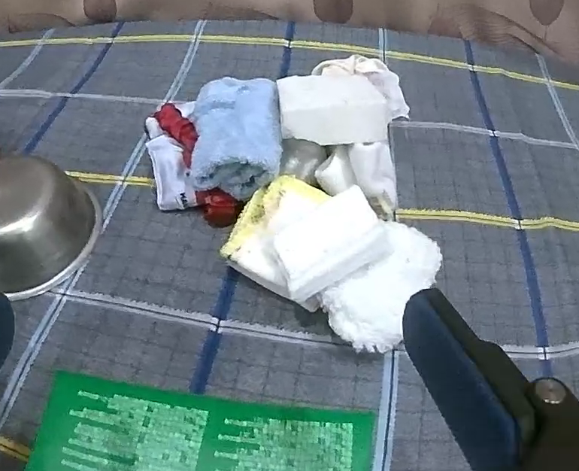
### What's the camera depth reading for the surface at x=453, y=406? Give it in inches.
Roughly 3.6 inches from the viewpoint.

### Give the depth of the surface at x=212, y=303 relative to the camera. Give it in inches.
10.9 inches or so.

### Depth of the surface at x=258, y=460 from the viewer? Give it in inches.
About 6.3 inches from the camera.

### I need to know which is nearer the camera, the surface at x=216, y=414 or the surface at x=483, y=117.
It looks like the surface at x=216, y=414 is nearer.

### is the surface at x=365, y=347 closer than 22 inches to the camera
Yep

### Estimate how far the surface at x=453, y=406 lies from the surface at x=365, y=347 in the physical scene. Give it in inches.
It comes to 6.0 inches.

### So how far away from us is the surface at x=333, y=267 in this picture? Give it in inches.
About 9.7 inches from the camera.

